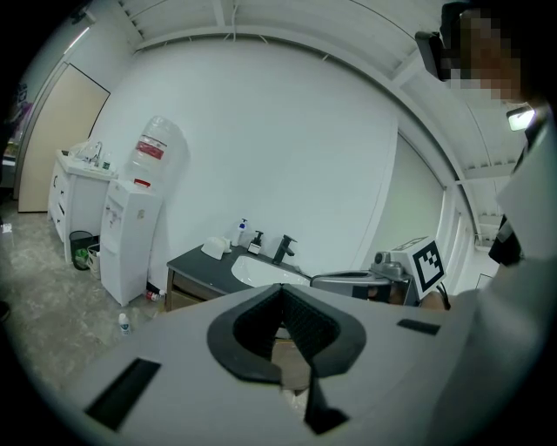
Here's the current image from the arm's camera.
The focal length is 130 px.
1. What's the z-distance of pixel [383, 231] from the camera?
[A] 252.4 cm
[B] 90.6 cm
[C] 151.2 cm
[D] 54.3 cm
B
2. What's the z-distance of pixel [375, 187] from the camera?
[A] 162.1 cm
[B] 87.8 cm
B
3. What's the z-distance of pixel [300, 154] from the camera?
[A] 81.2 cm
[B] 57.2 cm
A
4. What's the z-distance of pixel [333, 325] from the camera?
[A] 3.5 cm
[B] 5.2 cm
B
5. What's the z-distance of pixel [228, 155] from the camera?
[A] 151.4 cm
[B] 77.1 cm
B
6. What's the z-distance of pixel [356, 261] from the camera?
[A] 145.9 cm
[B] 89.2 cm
B
